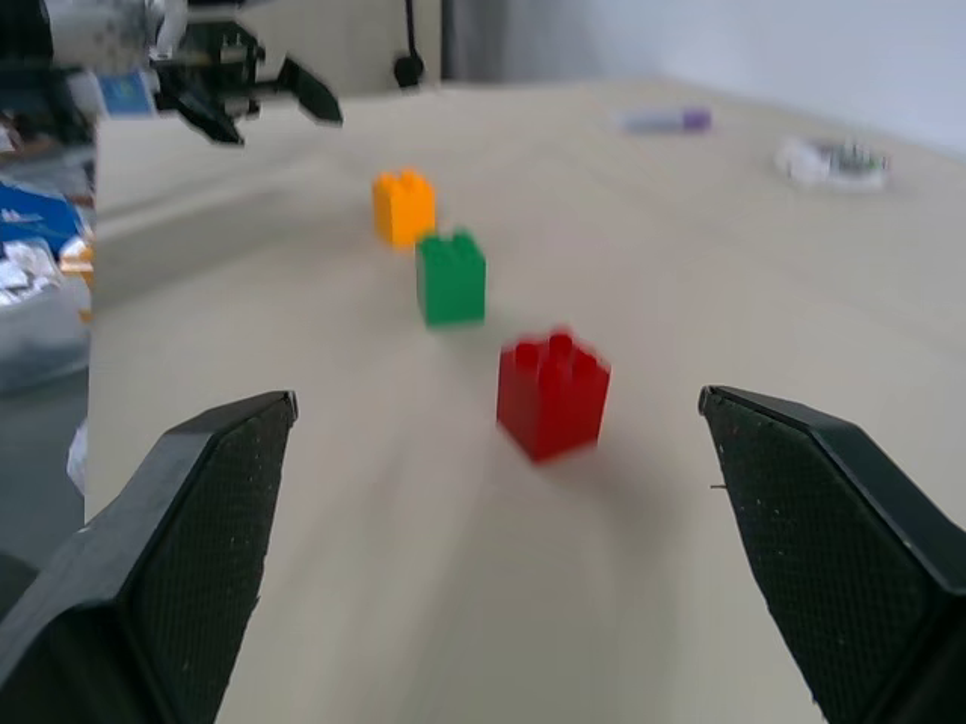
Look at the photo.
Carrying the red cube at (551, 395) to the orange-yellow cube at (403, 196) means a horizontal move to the left in the frame.
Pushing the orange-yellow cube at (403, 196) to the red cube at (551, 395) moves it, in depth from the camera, closer
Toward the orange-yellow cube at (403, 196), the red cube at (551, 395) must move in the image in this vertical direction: up.
